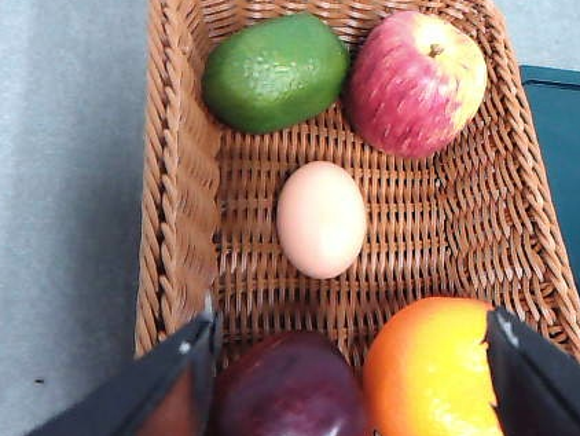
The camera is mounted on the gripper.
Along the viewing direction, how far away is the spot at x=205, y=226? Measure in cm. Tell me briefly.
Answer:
That's 30.0 cm.
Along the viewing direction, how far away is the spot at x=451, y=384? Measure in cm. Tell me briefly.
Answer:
That's 25.3 cm.
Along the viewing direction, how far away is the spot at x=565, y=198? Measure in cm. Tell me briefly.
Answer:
That's 38.7 cm.
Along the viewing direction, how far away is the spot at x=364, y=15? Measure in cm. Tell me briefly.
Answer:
That's 35.9 cm.
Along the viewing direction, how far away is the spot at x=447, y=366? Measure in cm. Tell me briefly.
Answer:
That's 25.6 cm.
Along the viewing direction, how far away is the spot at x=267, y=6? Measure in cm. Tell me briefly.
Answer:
That's 34.8 cm.
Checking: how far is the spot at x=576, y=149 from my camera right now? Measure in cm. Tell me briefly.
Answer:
About 40.5 cm from the camera.
